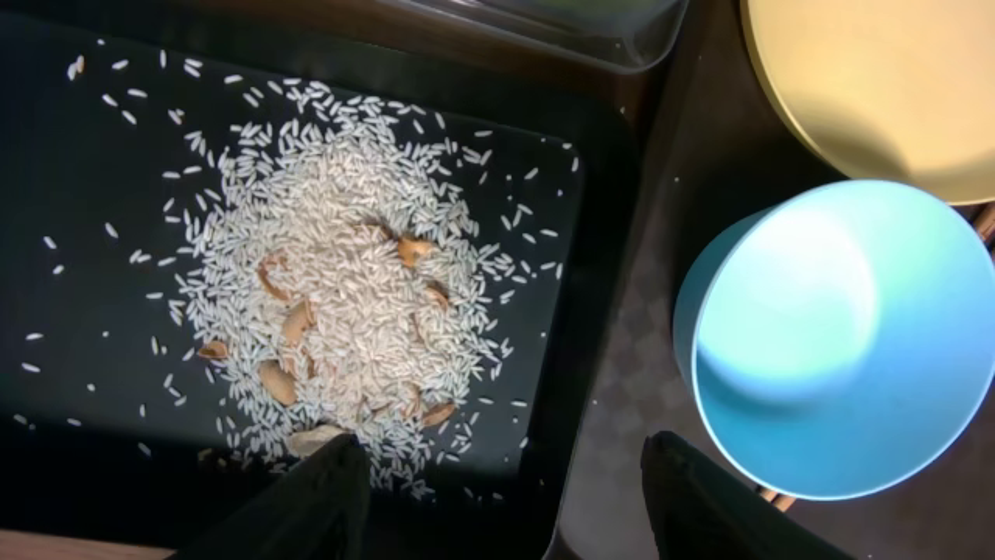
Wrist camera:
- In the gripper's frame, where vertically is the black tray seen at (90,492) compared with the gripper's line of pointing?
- 3.5 inches down relative to the gripper axis.
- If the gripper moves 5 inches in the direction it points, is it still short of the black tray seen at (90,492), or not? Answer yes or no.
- No
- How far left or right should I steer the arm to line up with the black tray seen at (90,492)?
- For the black tray seen at (90,492): 6.4 inches left.
